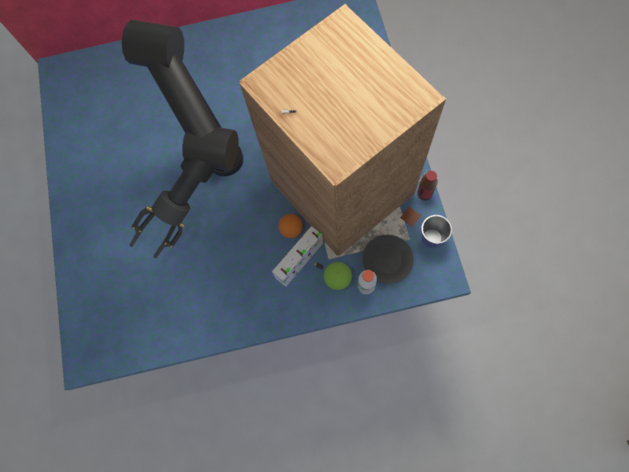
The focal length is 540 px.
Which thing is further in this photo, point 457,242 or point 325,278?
point 457,242

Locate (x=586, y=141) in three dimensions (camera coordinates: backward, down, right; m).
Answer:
(-2.518, -0.443, 1.271)

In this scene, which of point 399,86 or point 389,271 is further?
point 389,271

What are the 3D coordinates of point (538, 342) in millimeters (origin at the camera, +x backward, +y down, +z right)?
(-2257, 447, 942)

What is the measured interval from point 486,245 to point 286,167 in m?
1.37

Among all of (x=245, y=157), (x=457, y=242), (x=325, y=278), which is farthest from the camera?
(x=457, y=242)

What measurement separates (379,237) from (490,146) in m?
1.24

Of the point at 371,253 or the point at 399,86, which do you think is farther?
the point at 371,253

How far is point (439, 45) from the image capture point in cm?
271.7

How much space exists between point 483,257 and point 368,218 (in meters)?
1.11

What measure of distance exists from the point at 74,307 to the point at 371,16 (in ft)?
4.34

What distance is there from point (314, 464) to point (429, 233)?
1149mm

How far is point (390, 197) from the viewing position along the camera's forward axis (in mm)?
1437

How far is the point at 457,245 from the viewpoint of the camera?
2.40m

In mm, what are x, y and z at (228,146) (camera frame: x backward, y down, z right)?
(-1099, -182, -176)

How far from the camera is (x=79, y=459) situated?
2.21 m

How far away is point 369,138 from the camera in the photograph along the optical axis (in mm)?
1094

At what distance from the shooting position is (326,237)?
1515 millimetres

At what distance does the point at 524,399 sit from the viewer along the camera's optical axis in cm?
219.3

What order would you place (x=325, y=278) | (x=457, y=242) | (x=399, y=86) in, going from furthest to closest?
(x=457, y=242), (x=325, y=278), (x=399, y=86)

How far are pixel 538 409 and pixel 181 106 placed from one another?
187.6 centimetres

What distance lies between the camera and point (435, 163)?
252.5 cm

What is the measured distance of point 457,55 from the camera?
269.3 centimetres
